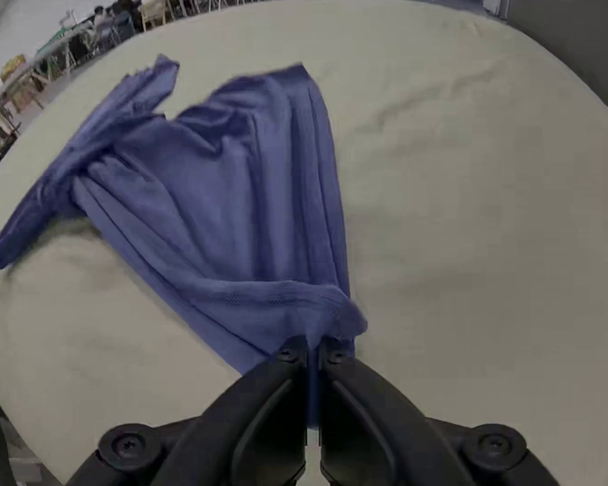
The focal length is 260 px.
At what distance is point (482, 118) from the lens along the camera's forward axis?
23.6 cm

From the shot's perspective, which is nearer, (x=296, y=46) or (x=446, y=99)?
(x=446, y=99)

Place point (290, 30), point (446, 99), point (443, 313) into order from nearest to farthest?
point (443, 313) → point (446, 99) → point (290, 30)

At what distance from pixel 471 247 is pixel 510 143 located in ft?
0.544

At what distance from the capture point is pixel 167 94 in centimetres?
29.0

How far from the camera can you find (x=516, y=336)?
0.419 feet

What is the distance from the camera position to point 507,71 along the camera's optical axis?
31.4 centimetres

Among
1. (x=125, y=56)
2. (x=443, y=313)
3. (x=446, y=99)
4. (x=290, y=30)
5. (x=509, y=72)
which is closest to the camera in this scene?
(x=443, y=313)

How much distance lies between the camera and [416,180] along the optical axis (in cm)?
19.6

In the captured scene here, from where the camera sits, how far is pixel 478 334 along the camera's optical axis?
0.134m

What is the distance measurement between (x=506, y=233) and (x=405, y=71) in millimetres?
275

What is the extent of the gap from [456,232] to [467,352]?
3.44 inches

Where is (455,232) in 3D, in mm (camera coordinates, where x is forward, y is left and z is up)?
(170, -112, 7)

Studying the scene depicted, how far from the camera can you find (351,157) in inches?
8.46

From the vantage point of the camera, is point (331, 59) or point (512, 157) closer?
point (512, 157)

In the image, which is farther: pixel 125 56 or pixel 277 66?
pixel 125 56

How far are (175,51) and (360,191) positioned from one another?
0.662m

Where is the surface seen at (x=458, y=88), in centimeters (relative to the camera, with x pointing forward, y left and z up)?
(27.3, -21.5, 21.4)

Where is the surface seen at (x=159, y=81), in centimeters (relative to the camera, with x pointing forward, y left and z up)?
(27.8, 20.4, 22.3)

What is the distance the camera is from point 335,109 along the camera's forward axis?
0.255 meters

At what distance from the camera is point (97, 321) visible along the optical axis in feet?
0.543

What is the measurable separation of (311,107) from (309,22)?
1.485ft

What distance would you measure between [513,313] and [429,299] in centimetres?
6.8
